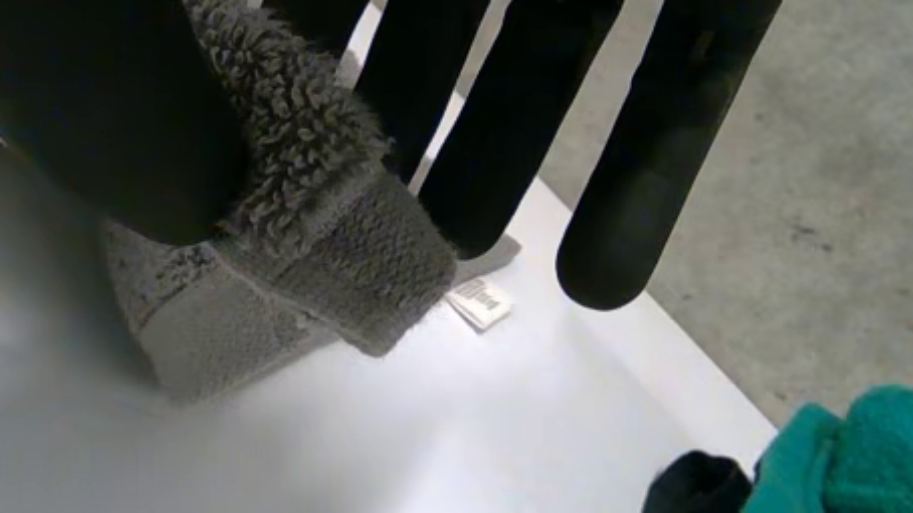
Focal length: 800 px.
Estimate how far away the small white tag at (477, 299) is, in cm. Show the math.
Actual size ≈ 2.3 cm
Opposite edges: (463, 284), (497, 321)
Size in the image = √((497 - 463)² + (321 - 284)²) = 50 px
Depth = focal length × actual size / size in the image = 800 × 2.3 / 50 = 36.8 cm
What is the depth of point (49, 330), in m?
0.19
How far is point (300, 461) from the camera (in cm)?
21.7
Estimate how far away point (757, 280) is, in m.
0.56
